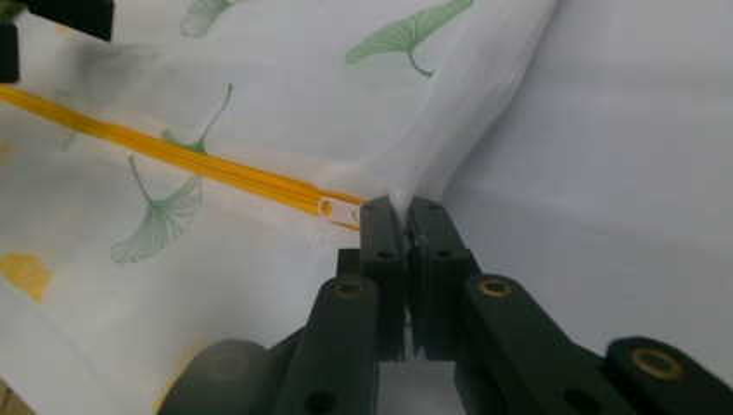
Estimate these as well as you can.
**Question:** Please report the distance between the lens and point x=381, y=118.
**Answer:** 142 mm

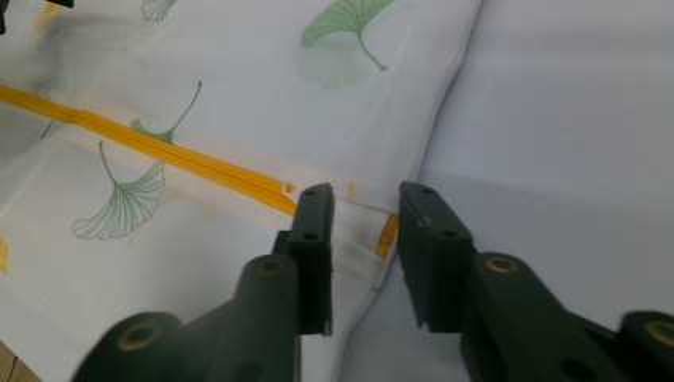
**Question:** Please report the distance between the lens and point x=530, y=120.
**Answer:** 115 mm

